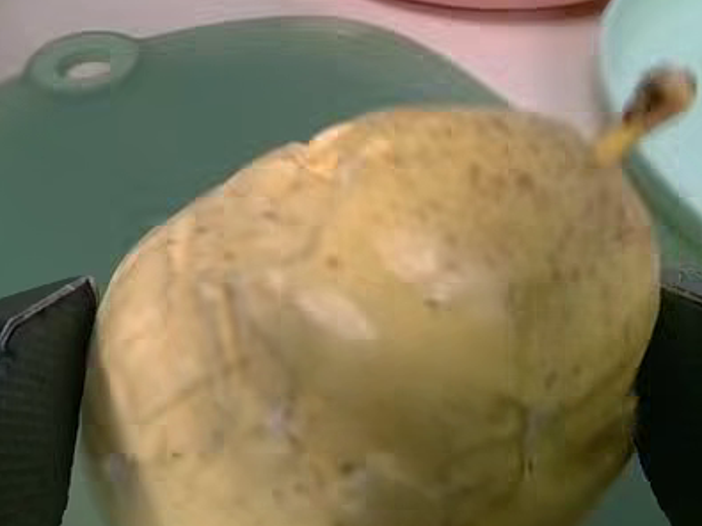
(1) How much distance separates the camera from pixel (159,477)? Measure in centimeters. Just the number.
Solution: 7.4
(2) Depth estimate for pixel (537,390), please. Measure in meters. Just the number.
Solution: 0.069
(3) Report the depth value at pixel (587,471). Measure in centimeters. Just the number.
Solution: 7.7
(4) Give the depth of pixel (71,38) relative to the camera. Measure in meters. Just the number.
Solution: 0.236
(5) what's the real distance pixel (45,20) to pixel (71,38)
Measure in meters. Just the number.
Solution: 0.019
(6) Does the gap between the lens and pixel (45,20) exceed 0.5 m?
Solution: No
